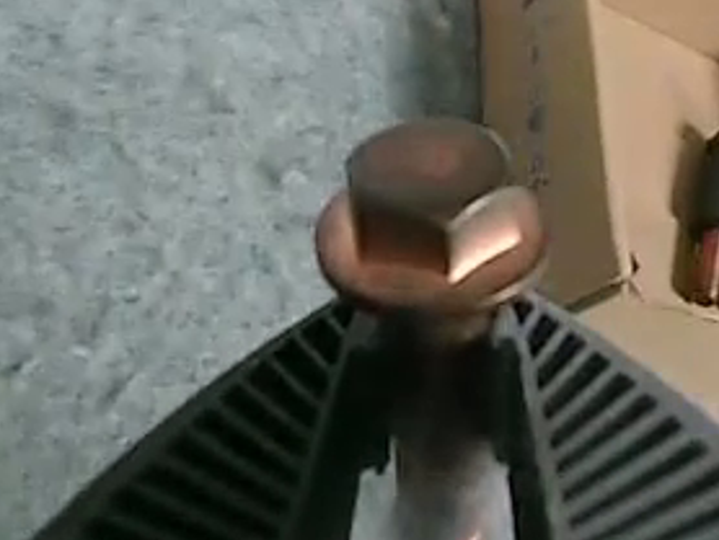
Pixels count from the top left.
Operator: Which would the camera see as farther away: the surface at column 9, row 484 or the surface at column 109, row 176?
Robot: surface at column 109, row 176
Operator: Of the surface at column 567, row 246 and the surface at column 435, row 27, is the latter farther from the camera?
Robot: yes
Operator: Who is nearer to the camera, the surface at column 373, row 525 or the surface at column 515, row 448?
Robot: surface at column 515, row 448
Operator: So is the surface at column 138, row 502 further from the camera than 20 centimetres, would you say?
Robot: no
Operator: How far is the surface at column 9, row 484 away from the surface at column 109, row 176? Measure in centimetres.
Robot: 7
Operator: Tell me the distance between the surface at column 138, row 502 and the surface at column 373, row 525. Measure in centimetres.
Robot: 19
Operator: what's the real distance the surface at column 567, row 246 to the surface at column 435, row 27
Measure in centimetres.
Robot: 10
